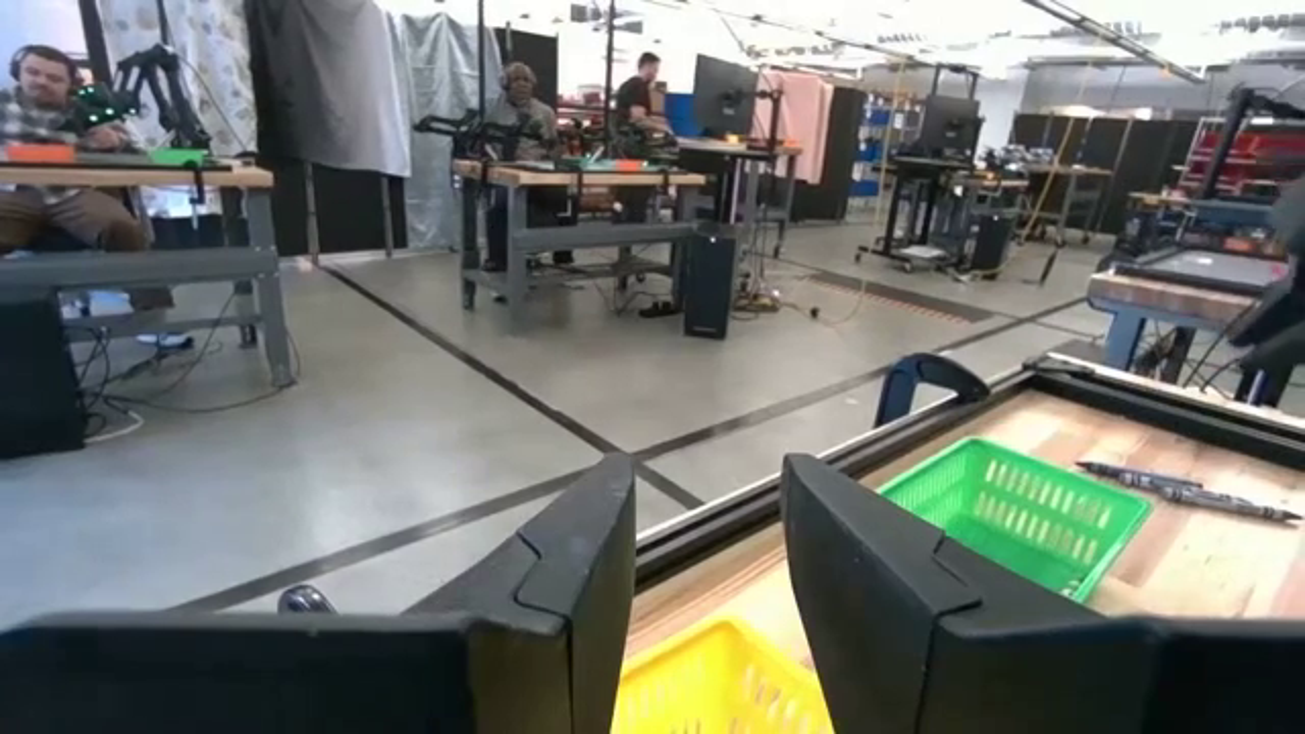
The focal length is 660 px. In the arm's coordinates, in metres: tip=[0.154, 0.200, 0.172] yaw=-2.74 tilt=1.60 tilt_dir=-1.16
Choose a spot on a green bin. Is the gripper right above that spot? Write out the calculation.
Green bin: pixel (1034, 516)
Going straight down, the gripper lands: below the image
Error right in the image ~ 0.247 m
Error up in the image ~ 0.286 m
Image right, in the arm's axes = (cos(yaw), sin(yaw)) = (cos(-2.74), sin(-2.74)) = (-0.920, -0.391)
Image up, in the arm's axes = (-sin(yaw), cos(yaw)) = (0.391, -0.920)
Move = error right * image right + error up * image up = 0.247 * (-0.920, -0.391) + 0.286 * (0.391, -0.920) = (-0.115, -0.360) m
Target = tip + move = (0.154, 0.200) + (-0.115, -0.360) = (0.039, -0.160) m
Length of the move = sqrt((-0.115)**2 + (-0.360)**2) = 0.378 m
Lined up (within 0.02 m)? 0.378 >= 0.02, so no
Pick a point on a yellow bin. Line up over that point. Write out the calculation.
Yellow bin: pixel (714, 682)
Going straight down, the gripper lands: below the image
Error right in the image ~ 0.020 m
Error up in the image ~ 0.113 m
Image right, in the arm's axes = (cos(yaw), sin(yaw)) = (cos(-2.74), sin(-2.74)) = (-0.920, -0.391)
Image up, in the arm's axes = (-sin(yaw), cos(yaw)) = (0.391, -0.920)
Move = error right * image right + error up * image up = 0.020 * (-0.920, -0.391) + 0.113 * (0.391, -0.920) = (0.026, -0.112) m
Target = tip + move = (0.154, 0.200) + (0.026, -0.112) = (0.180, 0.088) m
Length of the move = sqrt(0.026**2 + (-0.112)**2) = 0.115 m
Lined up before moving (within 0.02 m)? 0.115 >= 0.02, so no
